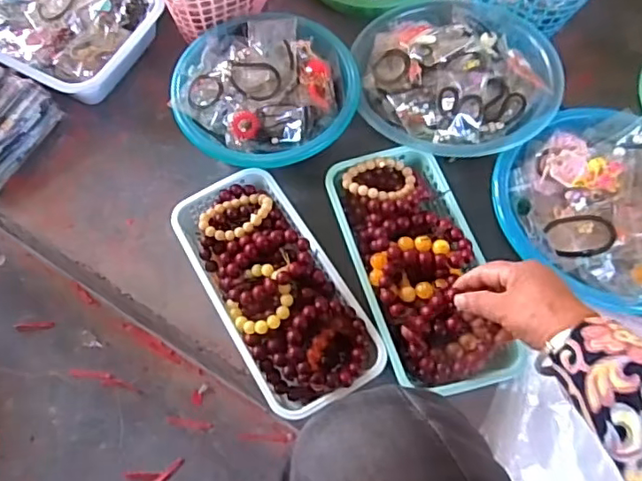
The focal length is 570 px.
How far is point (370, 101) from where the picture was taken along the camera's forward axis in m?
0.70

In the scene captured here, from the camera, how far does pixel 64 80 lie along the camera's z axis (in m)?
0.69

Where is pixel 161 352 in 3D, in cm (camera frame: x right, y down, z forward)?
(-23.0, 16.0, 80.6)

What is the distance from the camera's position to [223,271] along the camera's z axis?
61.2 cm

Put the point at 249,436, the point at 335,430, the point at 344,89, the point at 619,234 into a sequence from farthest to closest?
the point at 249,436
the point at 344,89
the point at 619,234
the point at 335,430

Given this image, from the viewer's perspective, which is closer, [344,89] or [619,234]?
[619,234]

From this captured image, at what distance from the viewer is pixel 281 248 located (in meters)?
0.60

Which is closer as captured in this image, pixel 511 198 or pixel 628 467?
pixel 628 467

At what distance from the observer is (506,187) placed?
0.64 m

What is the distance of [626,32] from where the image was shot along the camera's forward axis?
2.787ft

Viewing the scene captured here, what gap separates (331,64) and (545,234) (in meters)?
0.31

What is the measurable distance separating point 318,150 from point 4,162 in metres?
0.40

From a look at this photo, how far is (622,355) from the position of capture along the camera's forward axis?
434 mm

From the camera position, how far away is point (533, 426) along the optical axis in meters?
0.58

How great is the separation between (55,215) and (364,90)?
0.42 metres

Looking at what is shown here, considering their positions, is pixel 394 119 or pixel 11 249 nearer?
pixel 394 119

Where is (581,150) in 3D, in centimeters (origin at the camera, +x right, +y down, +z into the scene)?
(27.3, -10.0, 65.6)

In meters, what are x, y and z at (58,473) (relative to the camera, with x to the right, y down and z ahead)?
(-0.350, 0.309, 0.739)

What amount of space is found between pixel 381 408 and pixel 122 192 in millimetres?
456

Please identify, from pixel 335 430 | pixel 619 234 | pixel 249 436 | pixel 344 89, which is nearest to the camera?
pixel 335 430

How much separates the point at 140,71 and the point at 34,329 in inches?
16.17

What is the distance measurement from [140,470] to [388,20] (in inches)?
26.81

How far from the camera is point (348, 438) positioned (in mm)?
375
